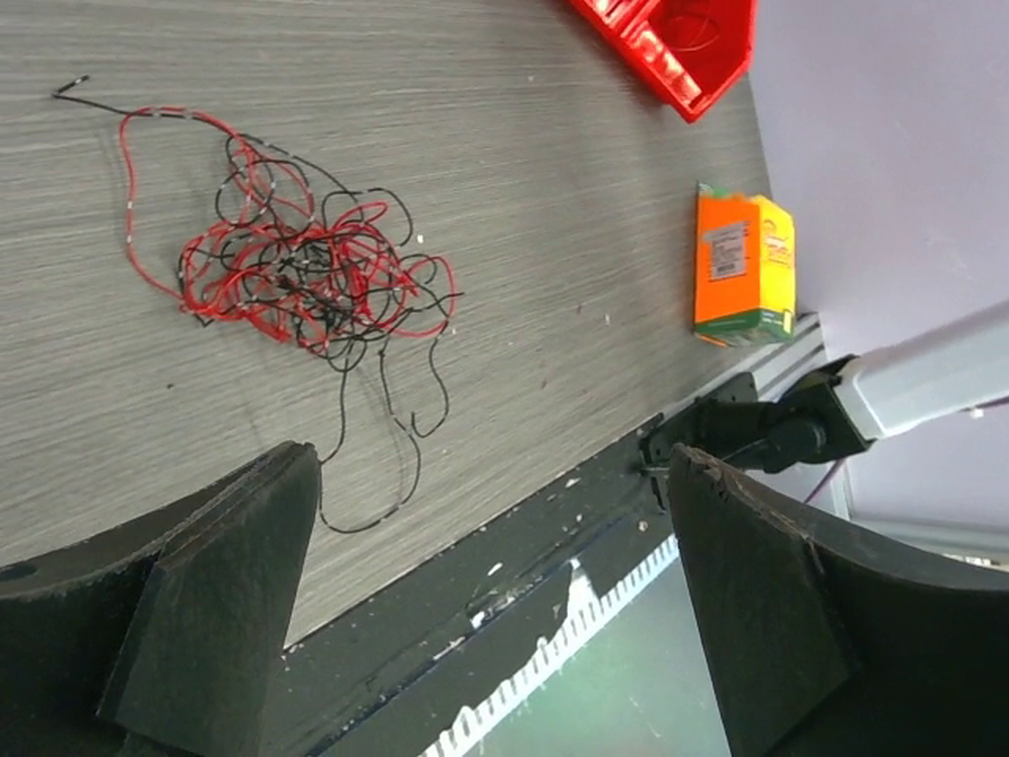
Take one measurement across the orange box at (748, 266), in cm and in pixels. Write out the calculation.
Actual size: about 9.1 cm
Endpoints: (697, 264), (795, 268)
Size in the image = sqrt((795 - 697)^2 + (268 - 264)^2) = 98 px
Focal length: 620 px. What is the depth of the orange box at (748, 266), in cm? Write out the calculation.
Distance = focal length * actual size / size in the image = 620 * 9.1 / 98 = 57.6 cm
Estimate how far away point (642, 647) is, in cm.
51.5
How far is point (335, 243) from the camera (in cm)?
33.7
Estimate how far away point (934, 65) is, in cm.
62.4
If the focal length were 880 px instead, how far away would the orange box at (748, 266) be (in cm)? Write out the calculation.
Distance = focal length * actual size / size in the image = 880 * 9.1 / 98 = 81.7 cm
